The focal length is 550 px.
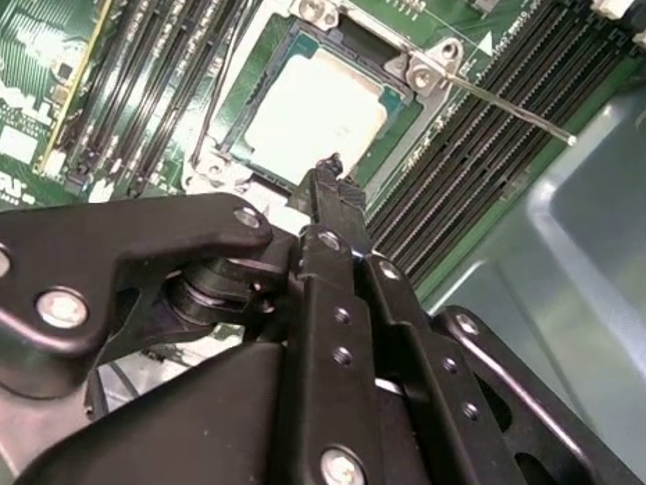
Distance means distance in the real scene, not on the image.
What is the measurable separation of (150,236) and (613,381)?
0.139 meters

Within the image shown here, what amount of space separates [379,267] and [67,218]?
71mm

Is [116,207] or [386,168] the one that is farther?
[386,168]

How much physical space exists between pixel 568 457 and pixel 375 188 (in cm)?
14.1

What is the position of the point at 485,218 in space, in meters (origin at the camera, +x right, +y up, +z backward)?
(0.068, 0.010, -0.236)

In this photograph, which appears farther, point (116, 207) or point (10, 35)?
point (10, 35)

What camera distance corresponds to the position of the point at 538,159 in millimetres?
224

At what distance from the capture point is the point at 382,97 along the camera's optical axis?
0.201 metres

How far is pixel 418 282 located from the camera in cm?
25.0

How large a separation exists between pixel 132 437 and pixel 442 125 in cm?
18.0

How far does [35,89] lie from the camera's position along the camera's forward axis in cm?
19.6

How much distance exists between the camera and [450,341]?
0.105 metres

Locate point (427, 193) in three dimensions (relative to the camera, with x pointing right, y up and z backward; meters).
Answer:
(0.042, 0.020, -0.227)

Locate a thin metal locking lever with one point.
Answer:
[511,109]

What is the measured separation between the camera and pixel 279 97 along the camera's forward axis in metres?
0.196

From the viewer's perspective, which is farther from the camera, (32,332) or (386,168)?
(386,168)

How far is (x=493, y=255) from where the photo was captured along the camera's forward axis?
0.766 feet

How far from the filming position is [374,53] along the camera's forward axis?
0.642 ft
